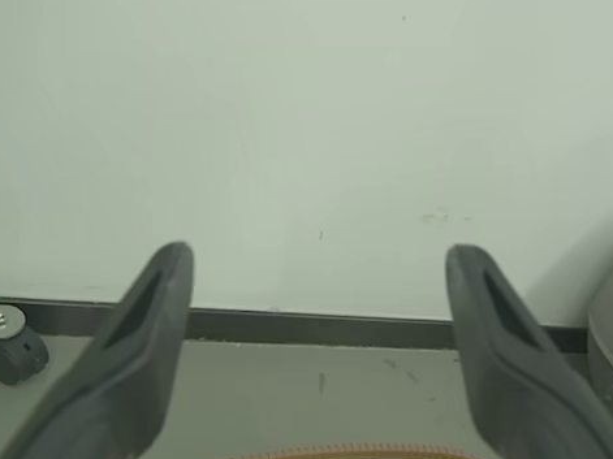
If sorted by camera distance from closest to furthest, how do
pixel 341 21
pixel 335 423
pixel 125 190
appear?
pixel 341 21 < pixel 125 190 < pixel 335 423

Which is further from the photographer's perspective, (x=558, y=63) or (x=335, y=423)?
(x=335, y=423)

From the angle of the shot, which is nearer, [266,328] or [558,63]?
[558,63]

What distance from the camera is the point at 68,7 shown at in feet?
1.743

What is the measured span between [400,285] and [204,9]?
415mm

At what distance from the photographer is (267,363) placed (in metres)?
0.781

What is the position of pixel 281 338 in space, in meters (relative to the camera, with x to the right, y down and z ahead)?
(-0.027, 0.142, 0.805)

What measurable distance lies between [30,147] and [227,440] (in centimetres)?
36.7

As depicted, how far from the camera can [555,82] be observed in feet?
2.124

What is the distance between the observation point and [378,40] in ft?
1.944

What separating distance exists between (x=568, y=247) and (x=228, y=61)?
0.497 meters

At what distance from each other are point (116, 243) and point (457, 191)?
0.387 m

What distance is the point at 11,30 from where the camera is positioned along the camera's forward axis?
21.06 inches

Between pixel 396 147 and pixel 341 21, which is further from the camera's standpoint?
pixel 396 147

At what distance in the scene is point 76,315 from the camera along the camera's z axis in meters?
0.727

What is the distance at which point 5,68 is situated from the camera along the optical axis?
0.552m

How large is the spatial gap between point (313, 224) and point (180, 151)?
6.83 inches

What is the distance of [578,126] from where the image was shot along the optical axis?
0.685 meters

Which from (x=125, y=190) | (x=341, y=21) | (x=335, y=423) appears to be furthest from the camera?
(x=335, y=423)

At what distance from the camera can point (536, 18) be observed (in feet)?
1.973

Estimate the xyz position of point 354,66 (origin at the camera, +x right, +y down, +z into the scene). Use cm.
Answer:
(5.0, -15.8, 60.5)

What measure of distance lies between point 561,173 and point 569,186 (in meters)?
0.025

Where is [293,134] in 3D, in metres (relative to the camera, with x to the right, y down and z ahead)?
(-0.010, -0.097, 0.639)
